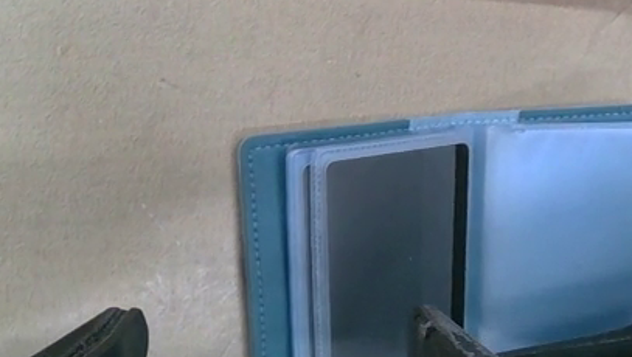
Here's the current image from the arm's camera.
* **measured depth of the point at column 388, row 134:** 21.3 cm.
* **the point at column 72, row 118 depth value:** 17.1 cm.
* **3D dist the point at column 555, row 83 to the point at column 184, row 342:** 16.1 cm.
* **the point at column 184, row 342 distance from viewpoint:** 19.6 cm.
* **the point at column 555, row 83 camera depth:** 24.8 cm.
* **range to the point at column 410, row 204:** 21.5 cm.
